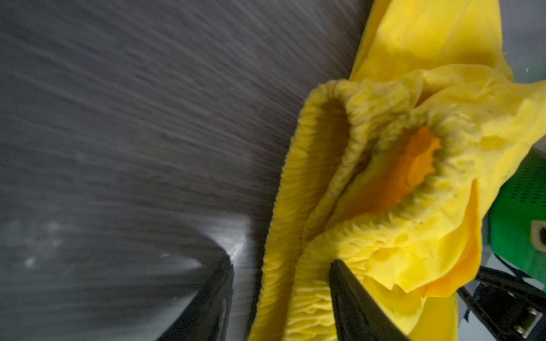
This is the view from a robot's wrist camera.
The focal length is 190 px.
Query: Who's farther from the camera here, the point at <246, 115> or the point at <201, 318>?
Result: The point at <246, 115>
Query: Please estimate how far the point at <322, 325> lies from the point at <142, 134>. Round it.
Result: 0.11 metres
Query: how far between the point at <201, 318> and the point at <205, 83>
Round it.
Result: 0.08 metres
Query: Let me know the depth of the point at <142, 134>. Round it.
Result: 0.07 metres
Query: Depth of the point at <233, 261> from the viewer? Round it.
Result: 0.10 metres
